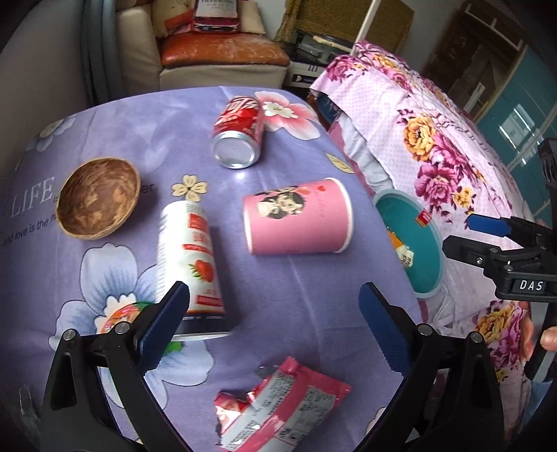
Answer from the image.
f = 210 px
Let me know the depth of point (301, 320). 18.3 cm
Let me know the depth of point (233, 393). 13.6 cm
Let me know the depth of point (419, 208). 40.5 cm
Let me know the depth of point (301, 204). 16.9 cm
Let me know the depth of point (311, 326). 18.2 cm
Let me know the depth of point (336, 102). 58.6 cm
